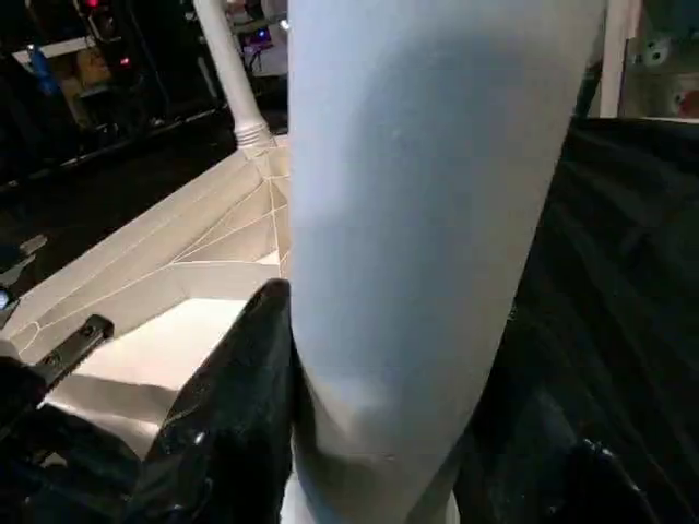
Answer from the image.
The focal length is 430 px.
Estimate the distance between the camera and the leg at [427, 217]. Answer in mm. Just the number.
51
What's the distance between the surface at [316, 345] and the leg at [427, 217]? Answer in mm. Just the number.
27
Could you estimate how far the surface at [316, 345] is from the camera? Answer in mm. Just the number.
66
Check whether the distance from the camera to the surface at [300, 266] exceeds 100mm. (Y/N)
N
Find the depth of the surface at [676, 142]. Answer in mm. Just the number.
392
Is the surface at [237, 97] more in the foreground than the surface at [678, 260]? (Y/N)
N
